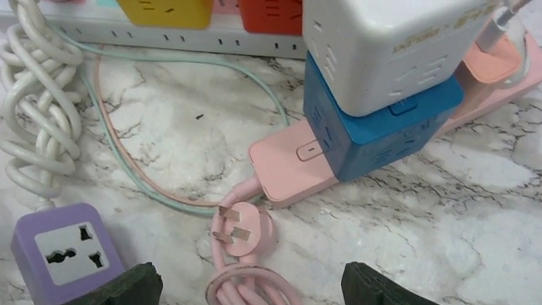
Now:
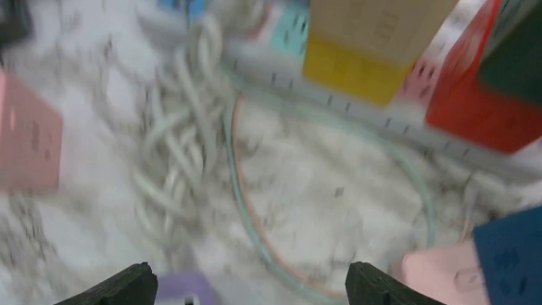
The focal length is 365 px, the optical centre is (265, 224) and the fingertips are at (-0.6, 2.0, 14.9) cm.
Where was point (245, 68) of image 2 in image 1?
[89, 33]
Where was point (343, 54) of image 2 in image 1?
out of view
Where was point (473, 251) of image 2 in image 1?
[308, 129]
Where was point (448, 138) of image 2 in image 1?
[274, 39]
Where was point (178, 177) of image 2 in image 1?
[46, 139]
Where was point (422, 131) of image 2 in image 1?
[250, 39]
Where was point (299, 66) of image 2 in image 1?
[126, 16]
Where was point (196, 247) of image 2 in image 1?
[86, 196]
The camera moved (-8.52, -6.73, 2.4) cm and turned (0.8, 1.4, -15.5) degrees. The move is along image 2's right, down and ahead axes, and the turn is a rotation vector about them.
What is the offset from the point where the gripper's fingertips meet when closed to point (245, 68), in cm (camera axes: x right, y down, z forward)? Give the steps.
Same point in image 1: (89, 33)
Lens distortion: small
With the camera's turn undone = (89, 33) rotated by (-0.8, -1.4, 15.5) degrees = (137, -4)
Parallax in x = 137 − 245 = -108 px
Pixels from centre = 137 − 265 = -128 px
Depth = (focal length × move right − pixels from centre × move ahead) / parallax = (365 × (-8.52) − (-128) × 2.4) / (-108) = (-3109.8 − (-307.2)) / (-108) = -2802.6 / (-108) = 25.9 cm
Right of the camera ≈ -1.5 cm
Down from the camera ≈ -11.2 cm
Offset = (right, down, depth) − fingertips = (-1.5, -11.2, 25.9) − (-0.6, 2.0, 14.9) = (-0.9, -13.2, 11.0) cm
Would the fingertips close on that exact spot? no
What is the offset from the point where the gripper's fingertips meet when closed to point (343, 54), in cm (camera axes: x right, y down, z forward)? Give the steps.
Same point in image 1: out of view, so can't triangulate
Depth by eye ≈ 19.8 cm
Right of the camera = (x − centre x) × depth / focal length = (343 − 265) × 19.8 / 365 = 4.2 cm
Down from the camera = (y − centre y) × depth / focal length = (54 − 224) × 19.8 / 365 = -9.2 cm
Offset = (right, down, depth) − fingertips = (4.2, -9.2, 19.8) − (-0.6, 2.0, 14.9) = (4.8, -11.2, 4.9) cm
Would the fingertips close on that exact spot? no
